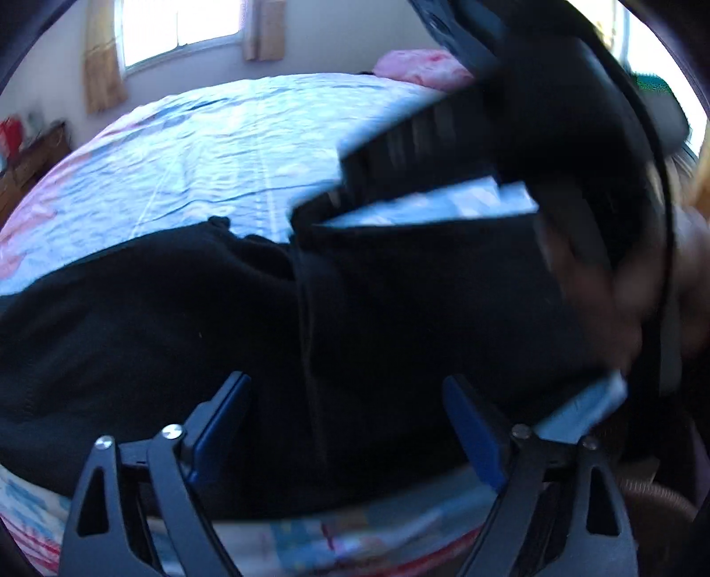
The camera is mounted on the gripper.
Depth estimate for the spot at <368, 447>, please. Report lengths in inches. 4.0 inches
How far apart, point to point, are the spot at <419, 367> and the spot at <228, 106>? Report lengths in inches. 26.8 inches
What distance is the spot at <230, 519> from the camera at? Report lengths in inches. 3.2 inches
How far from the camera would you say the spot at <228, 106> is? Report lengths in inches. 18.6 inches
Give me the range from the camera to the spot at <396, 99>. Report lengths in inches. 22.1 inches
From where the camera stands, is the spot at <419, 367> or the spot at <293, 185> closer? the spot at <419, 367>
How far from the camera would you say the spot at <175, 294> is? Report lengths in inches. 4.9 inches
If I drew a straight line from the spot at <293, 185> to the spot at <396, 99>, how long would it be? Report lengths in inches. 22.6 inches
